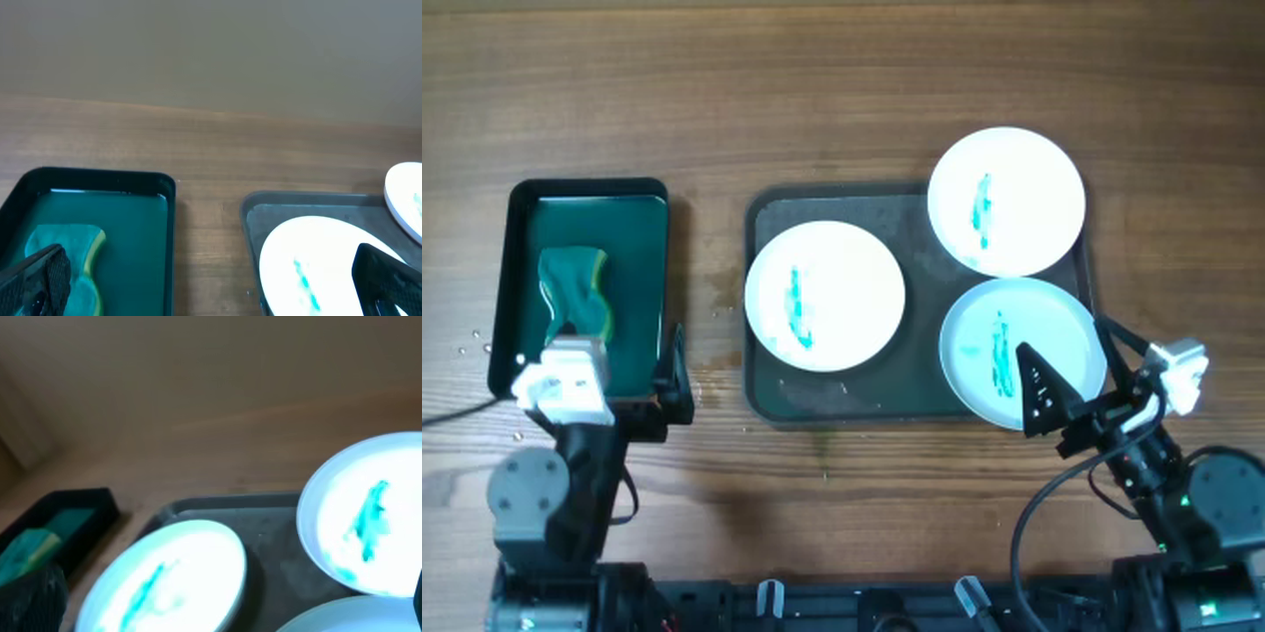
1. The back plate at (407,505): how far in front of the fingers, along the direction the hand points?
214 millimeters
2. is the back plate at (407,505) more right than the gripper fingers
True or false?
true
